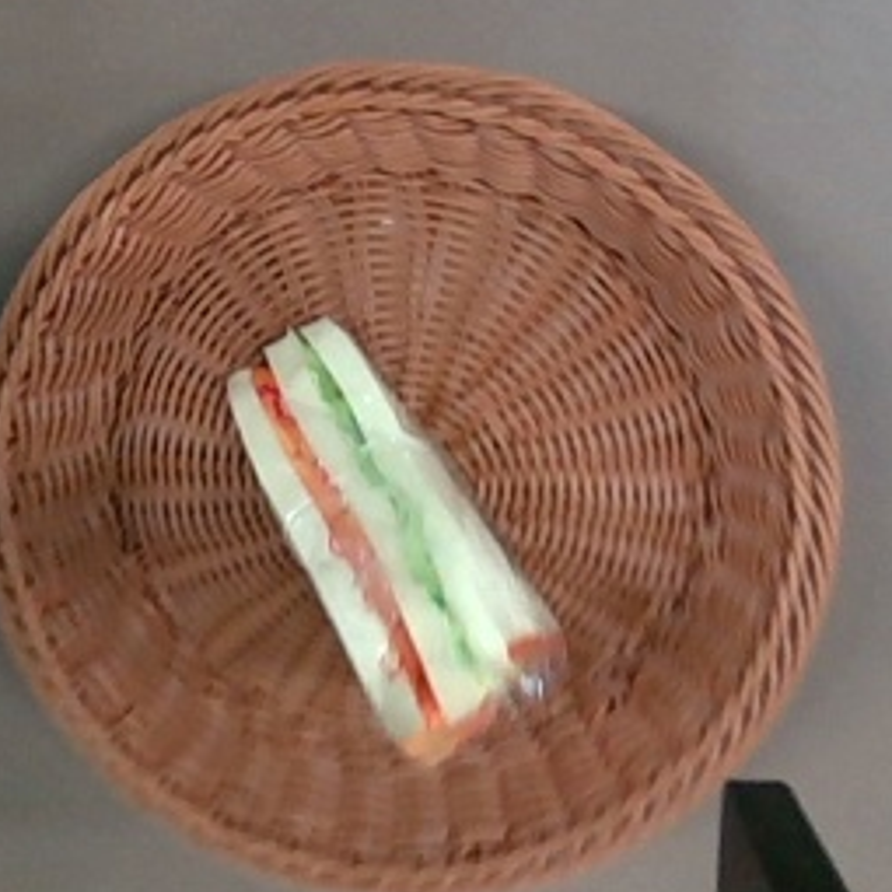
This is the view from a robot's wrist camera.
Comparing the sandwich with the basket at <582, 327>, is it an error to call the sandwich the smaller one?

No

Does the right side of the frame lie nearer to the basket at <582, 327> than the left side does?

Yes

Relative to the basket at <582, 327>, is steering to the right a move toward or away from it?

Toward

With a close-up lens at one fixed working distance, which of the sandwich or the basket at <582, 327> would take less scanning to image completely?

The sandwich

